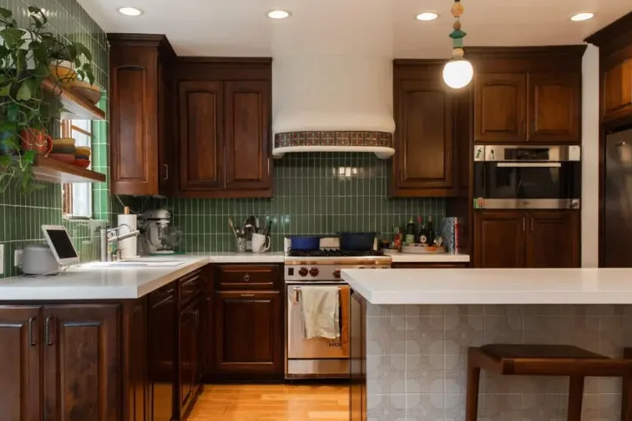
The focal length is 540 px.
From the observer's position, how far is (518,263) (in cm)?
394

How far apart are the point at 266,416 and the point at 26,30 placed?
2331 millimetres

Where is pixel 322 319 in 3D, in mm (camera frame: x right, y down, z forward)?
(43, 755, 3710)

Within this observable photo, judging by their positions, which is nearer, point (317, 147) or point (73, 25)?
point (73, 25)

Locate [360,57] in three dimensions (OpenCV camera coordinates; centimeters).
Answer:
(32, -111, 399)

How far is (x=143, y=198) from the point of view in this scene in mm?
4241

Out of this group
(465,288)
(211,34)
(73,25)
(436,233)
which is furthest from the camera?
(436,233)

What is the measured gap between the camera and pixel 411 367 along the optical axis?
6.68ft

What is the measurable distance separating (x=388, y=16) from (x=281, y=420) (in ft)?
8.08

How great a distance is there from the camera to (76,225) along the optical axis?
9.80 ft

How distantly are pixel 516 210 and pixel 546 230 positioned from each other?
0.25 m

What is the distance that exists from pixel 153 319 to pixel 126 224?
4.75ft

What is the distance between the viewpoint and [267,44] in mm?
3771

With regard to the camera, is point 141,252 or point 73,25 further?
point 141,252

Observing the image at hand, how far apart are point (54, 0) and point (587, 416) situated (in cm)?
305

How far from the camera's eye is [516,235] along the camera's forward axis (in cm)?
394

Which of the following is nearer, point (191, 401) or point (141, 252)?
point (191, 401)

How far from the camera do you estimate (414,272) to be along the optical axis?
2.30 meters

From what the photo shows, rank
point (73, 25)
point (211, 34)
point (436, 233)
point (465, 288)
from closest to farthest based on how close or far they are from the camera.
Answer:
point (465, 288), point (73, 25), point (211, 34), point (436, 233)

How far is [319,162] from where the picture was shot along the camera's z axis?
4.47 m

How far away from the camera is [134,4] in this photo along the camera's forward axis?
3.04m

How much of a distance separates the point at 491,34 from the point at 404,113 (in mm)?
823

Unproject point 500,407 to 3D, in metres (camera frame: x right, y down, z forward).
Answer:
(0.69, 0.74, 2.04)
